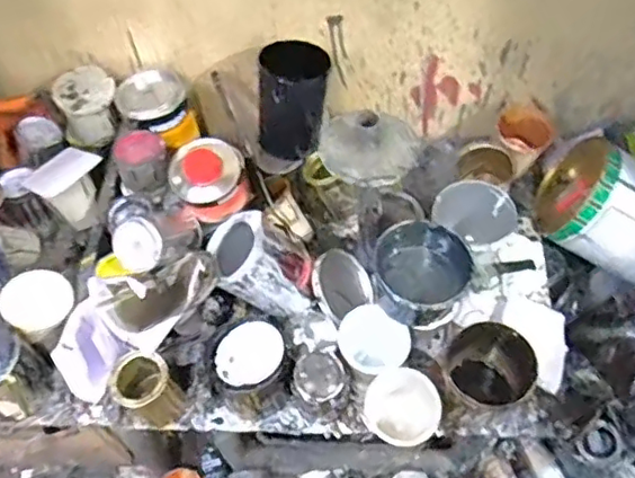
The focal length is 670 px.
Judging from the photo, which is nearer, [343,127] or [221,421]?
[343,127]

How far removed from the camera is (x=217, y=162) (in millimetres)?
950

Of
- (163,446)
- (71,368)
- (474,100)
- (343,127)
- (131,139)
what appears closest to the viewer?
(343,127)

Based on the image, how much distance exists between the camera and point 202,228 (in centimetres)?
97.3

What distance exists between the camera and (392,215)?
107.7 cm

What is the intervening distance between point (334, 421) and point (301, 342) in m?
0.120

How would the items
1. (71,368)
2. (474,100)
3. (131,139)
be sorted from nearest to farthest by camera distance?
(71,368) < (131,139) < (474,100)

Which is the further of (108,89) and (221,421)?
(108,89)

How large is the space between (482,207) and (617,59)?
33.5 cm

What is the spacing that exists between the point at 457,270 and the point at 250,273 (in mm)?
267

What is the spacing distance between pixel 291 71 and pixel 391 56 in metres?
0.204

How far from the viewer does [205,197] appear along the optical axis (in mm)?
936

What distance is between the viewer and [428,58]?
103.4cm

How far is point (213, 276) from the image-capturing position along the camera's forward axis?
881mm

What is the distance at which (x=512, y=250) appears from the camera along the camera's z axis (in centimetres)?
103.9

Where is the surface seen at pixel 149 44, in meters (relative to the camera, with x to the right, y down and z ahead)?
(-0.262, -0.302, 1.036)

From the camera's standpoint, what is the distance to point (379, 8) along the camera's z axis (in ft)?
3.141

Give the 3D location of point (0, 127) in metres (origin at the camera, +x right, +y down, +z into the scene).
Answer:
(-0.528, -0.185, 1.111)

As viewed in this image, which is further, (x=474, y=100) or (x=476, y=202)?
(x=474, y=100)

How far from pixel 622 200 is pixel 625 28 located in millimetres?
266

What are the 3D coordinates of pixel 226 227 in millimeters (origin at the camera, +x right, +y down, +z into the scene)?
(-127, -17, 935)

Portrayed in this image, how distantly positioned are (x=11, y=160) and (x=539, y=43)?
892mm

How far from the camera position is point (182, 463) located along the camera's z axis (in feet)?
4.758
